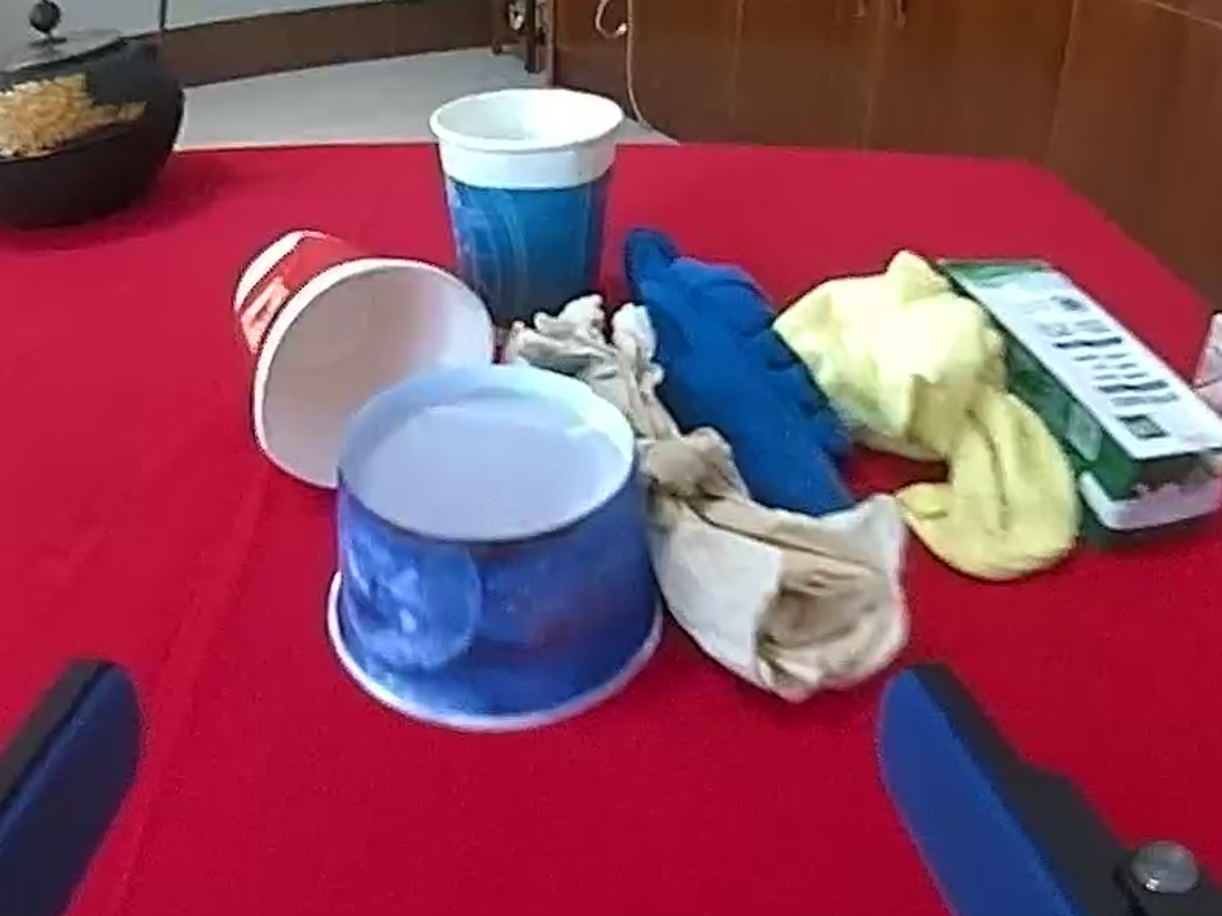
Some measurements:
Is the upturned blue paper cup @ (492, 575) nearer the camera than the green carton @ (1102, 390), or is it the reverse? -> The upturned blue paper cup, by the look of it.
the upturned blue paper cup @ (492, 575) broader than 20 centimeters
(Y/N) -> N
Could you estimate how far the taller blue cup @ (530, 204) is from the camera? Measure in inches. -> 13 inches, roughly.
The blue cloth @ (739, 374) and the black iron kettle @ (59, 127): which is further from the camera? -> The black iron kettle is the more distant one.
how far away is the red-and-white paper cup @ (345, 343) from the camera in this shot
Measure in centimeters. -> Around 27 centimeters.
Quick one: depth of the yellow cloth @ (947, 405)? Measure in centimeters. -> Estimated at 26 centimeters.
